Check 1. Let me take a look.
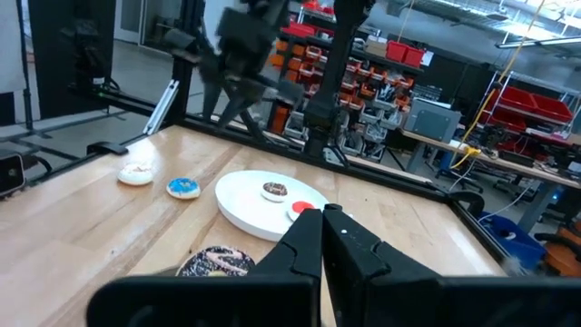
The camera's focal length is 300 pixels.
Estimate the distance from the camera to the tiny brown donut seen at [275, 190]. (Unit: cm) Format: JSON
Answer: {"estimate_cm": 50.6}
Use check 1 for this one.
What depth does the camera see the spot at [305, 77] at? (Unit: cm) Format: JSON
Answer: {"estimate_cm": 237.0}
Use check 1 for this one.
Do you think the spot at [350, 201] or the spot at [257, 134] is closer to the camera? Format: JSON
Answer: {"estimate": "spot at [350, 201]"}
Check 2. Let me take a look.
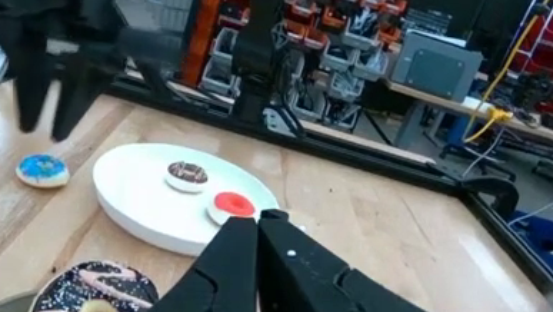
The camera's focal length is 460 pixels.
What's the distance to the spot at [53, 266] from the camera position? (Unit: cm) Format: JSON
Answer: {"estimate_cm": 32.4}
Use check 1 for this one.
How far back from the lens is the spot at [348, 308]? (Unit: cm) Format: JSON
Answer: {"estimate_cm": 7.3}
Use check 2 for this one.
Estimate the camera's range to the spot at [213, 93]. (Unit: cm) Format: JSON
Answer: {"estimate_cm": 80.2}
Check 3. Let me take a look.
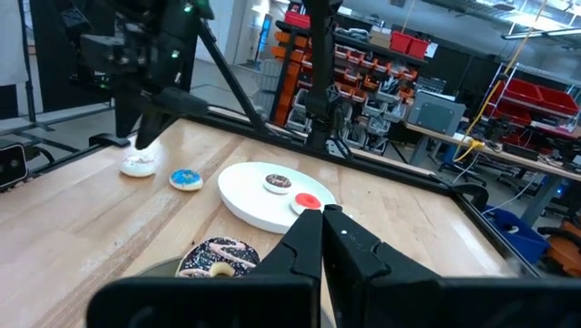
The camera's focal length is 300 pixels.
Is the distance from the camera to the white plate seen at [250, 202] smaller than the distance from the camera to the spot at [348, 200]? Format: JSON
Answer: {"estimate": true}
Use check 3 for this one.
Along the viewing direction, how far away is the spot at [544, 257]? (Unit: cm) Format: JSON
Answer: {"estimate_cm": 229.0}
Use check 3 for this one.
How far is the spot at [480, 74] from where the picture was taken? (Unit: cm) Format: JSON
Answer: {"estimate_cm": 348.8}
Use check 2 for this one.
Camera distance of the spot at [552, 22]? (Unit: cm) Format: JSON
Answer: {"estimate_cm": 383.6}
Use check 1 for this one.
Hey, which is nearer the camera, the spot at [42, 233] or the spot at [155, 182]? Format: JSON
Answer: {"estimate": "spot at [42, 233]"}
